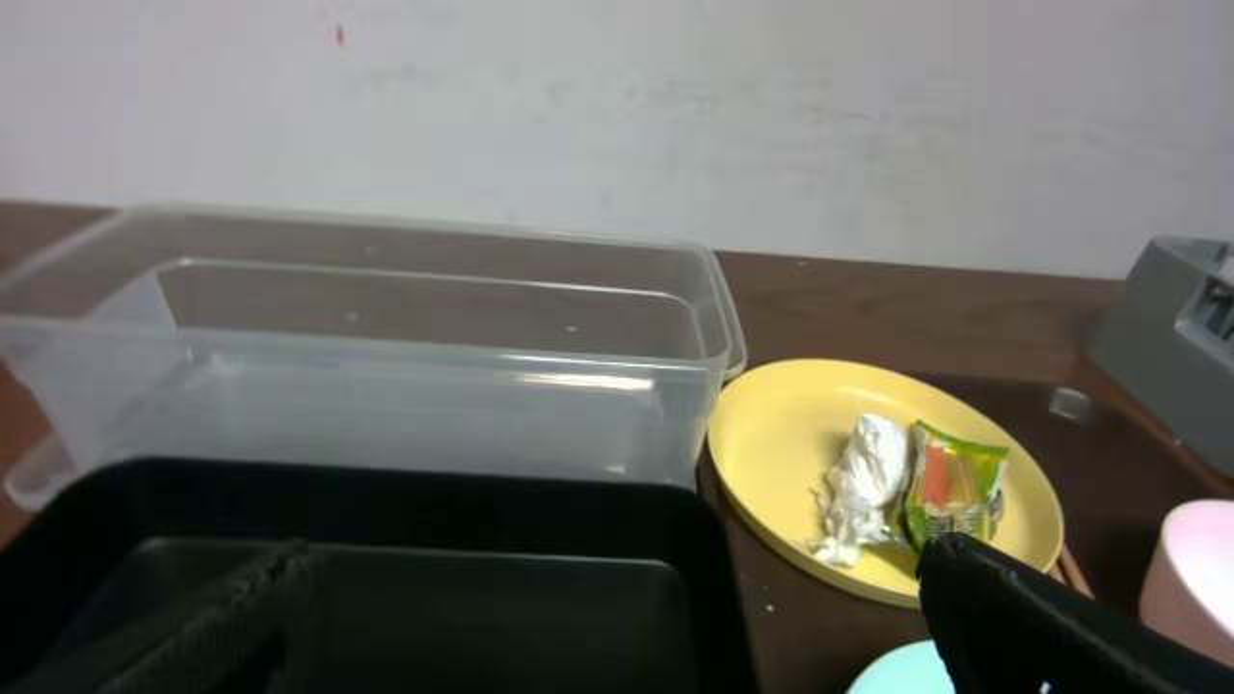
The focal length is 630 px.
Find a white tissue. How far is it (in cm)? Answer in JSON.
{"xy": [868, 473], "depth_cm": 32.2}
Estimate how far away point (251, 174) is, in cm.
55.6
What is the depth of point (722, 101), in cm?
54.3
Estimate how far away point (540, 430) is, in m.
0.273
